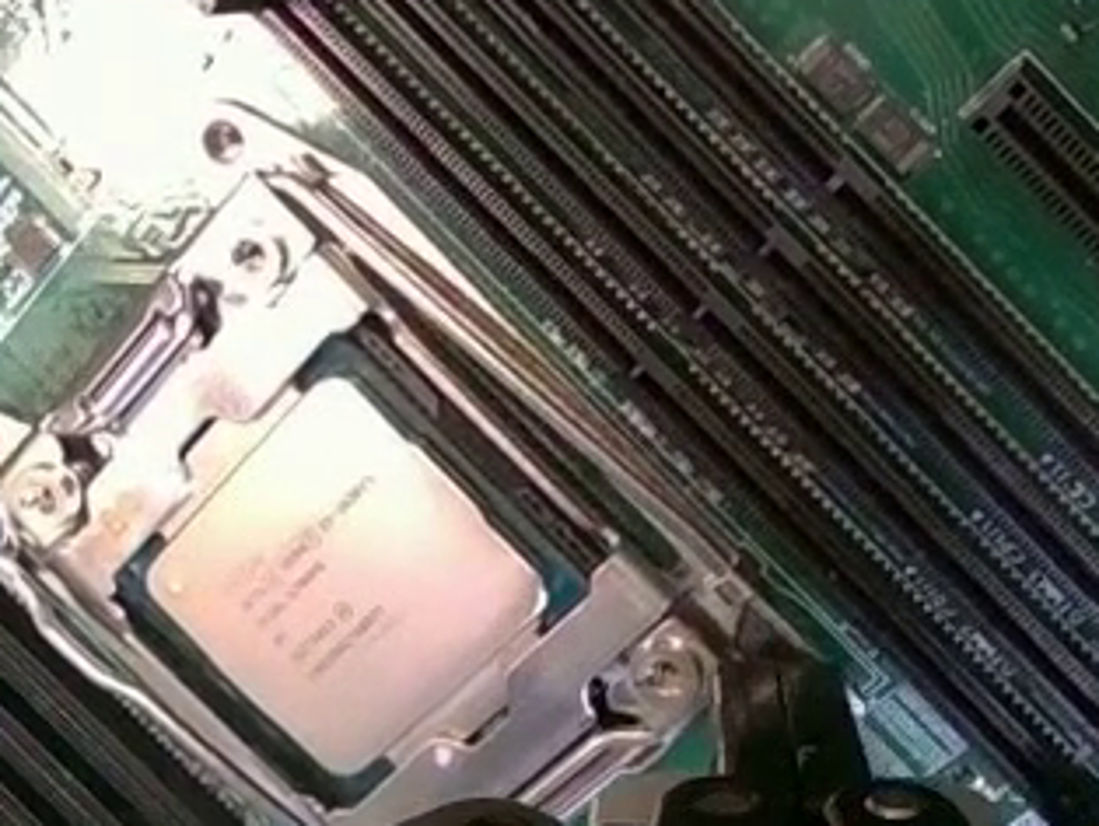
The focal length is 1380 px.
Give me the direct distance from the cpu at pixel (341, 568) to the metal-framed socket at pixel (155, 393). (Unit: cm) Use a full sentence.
The distance separating the cpu at pixel (341, 568) and the metal-framed socket at pixel (155, 393) is roughly 3.2 centimeters.

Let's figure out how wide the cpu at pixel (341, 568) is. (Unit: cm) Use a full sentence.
In reality, the cpu at pixel (341, 568) is 3.8 centimeters wide.

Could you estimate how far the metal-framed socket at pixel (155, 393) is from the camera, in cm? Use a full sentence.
The distance between the lens and the metal-framed socket at pixel (155, 393) is 16.9 centimeters.

